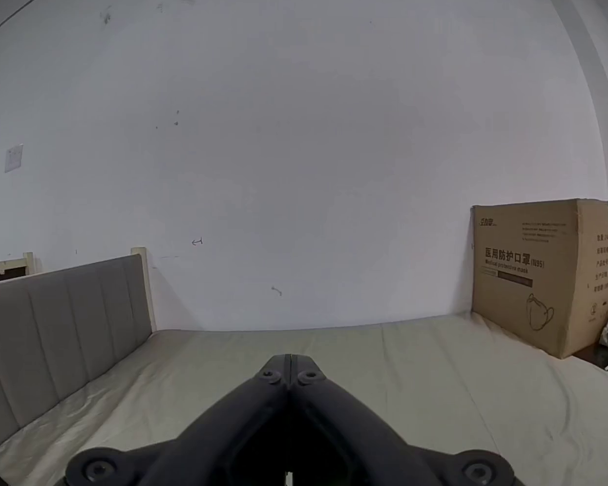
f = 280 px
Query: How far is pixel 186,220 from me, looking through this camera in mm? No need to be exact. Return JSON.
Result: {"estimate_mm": 1137}
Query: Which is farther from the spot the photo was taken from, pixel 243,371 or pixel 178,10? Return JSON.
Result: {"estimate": "pixel 178,10"}
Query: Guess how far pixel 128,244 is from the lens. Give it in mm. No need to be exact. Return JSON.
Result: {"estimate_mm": 1138}
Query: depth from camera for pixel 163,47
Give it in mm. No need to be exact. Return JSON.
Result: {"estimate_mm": 1066}
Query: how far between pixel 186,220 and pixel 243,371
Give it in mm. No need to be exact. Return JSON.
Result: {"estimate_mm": 690}
